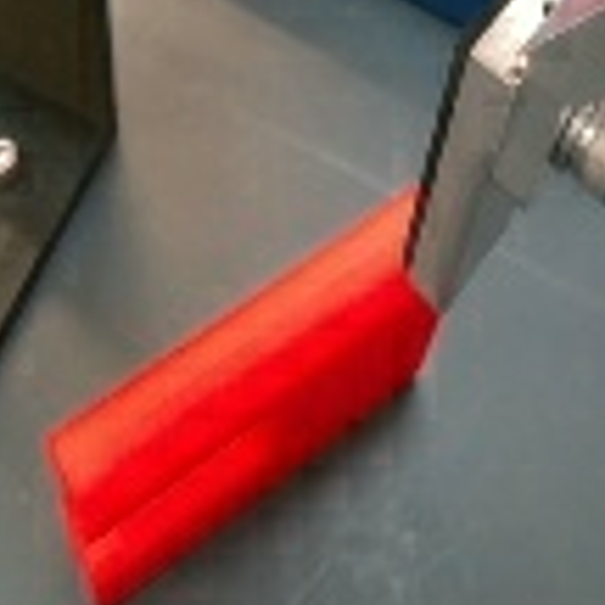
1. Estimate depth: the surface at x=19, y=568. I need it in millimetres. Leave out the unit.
220
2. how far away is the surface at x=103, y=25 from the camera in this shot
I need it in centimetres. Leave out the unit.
24.0
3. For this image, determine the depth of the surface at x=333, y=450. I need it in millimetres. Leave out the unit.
243
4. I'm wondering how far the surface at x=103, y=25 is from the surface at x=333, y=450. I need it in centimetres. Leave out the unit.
10.9
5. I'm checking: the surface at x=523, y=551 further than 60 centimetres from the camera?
no
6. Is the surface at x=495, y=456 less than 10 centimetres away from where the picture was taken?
no
